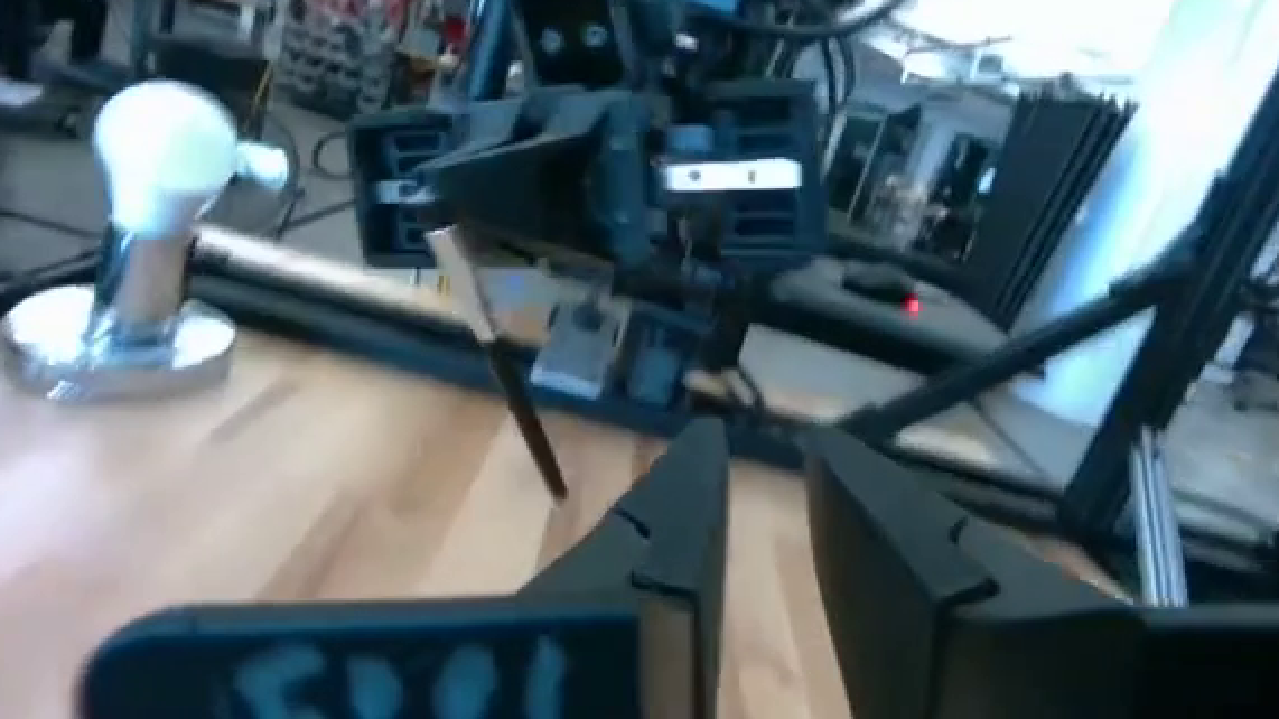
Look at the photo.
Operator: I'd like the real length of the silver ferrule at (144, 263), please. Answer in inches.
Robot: 2.2
